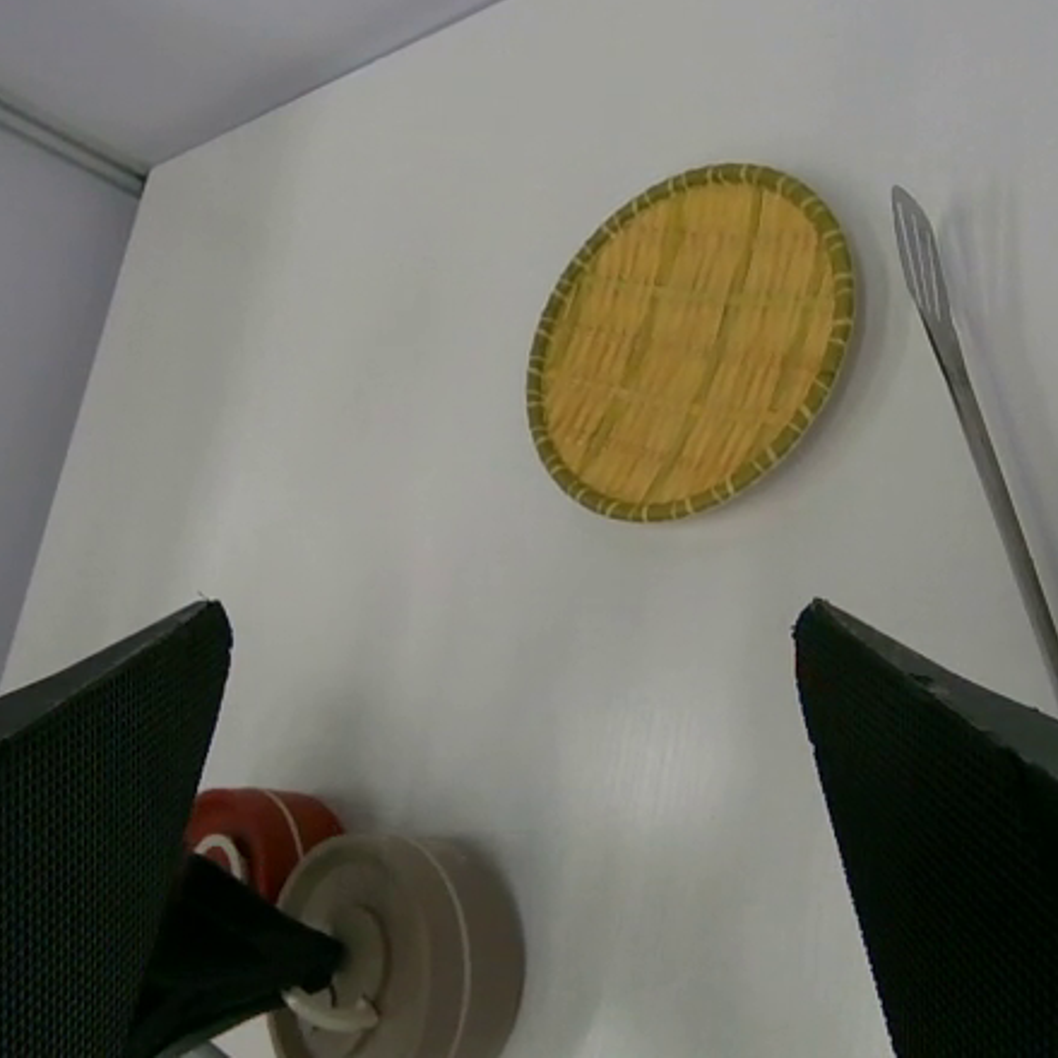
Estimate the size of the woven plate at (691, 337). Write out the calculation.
Physical size ~ 17.4 cm
Edges: (555, 478), (826, 207)
Size in the image = sqrt((826 - 555)**2 + (478 - 207)**2) = 383 px
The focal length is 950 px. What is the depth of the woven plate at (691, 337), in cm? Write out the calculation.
Depth = focal length * physical size / size in the image = 950 * 17.4 / 383 = 43.2 cm
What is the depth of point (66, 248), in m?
1.02
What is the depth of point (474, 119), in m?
0.64
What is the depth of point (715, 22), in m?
0.51
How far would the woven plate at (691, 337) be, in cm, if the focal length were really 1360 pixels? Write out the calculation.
Depth = focal length * physical size / size in the image = 1360 * 17.4 / 383 = 61.8 cm
